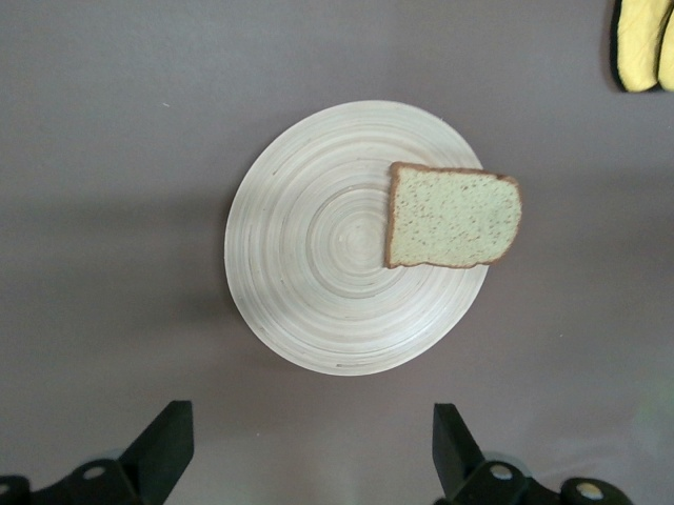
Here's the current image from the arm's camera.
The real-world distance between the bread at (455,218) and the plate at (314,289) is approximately 170 millimetres.
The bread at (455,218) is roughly 141 millimetres across.
